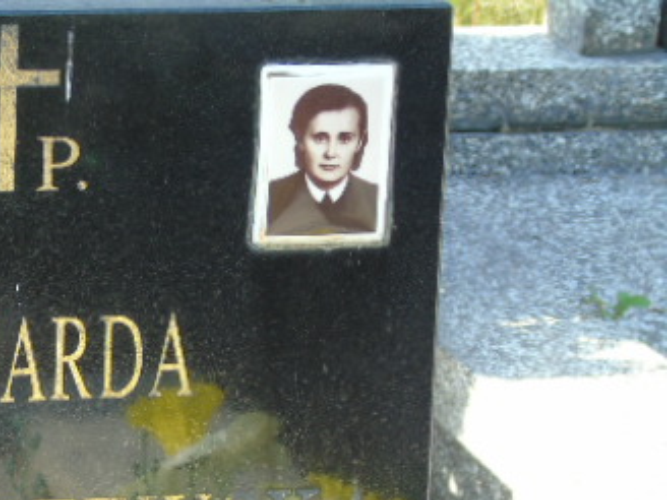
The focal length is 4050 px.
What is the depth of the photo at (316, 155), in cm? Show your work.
Edge pixels: (324, 65), (324, 247)
True span ≈ 11.3 cm
Span in the image = 247 - 65 = 182 px
Depth = focal length * true span / span in the image = 4050 * 11.3 / 182 = 251.5 cm
